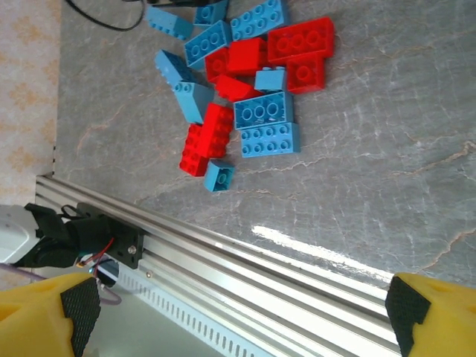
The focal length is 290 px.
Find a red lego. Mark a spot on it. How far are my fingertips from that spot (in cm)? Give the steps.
Where the fingertips would meet: pixel (242, 285), depth ≈ 9.3 cm
Red lego: pixel (311, 36), depth ≈ 28.3 cm
Ahead = object depth − fingertip depth = 28.3 − 9.3 = 19.0 cm
Right of the fingertips ≈ 6.8 cm
Down from the fingertips ≈ -17.2 cm
Distance = √(ahead² + right² + down²) = √(19.0² + 6.8² + (-17.2)²) = 26.5 cm
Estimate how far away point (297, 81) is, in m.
0.296
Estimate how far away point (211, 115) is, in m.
0.342
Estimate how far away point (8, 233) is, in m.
0.352
